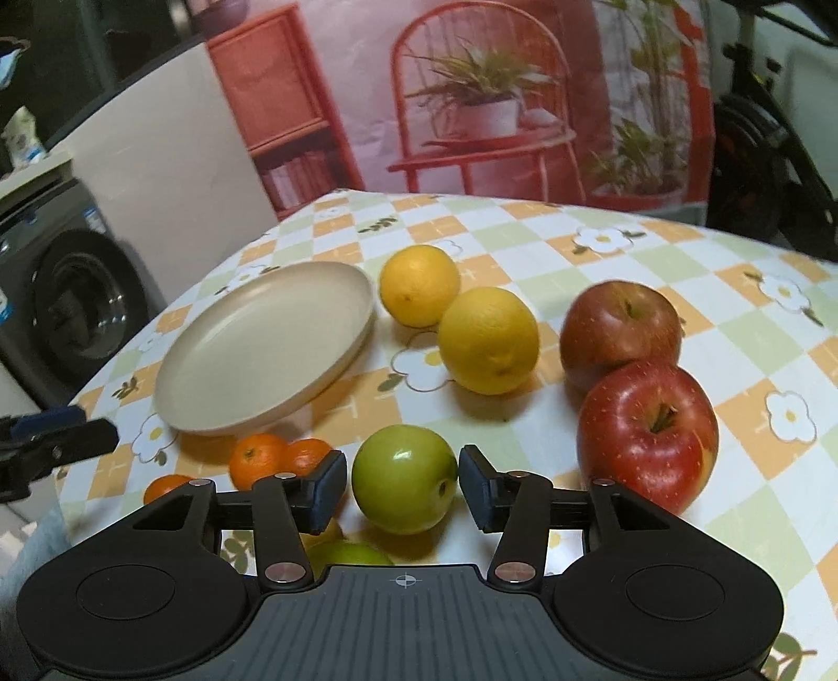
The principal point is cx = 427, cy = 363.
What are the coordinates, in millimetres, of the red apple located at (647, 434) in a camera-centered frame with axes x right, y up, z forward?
(86, -24, 116)
